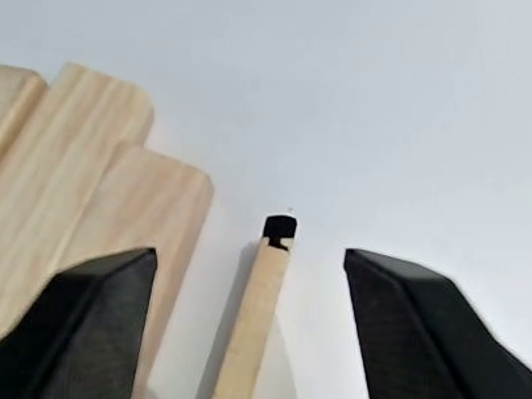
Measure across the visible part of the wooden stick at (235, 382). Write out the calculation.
Physical size ≈ 1.0 cm
Endpoints: (220, 378), (254, 388)
Size in pixels = √((254 - 220)² + (388 - 378)²) = 35 px
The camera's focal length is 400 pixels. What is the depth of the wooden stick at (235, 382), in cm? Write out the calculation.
Distance = focal length × physical size / size in pixels = 400 × 1.0 / 35 = 11.4 cm
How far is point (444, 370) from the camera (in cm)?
5.7
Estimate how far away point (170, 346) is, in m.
0.13
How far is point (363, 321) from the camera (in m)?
0.09
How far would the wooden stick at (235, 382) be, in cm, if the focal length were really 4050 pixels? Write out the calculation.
Distance = focal length × physical size / size in pixels = 4050 × 1.0 / 35 = 115.7 cm
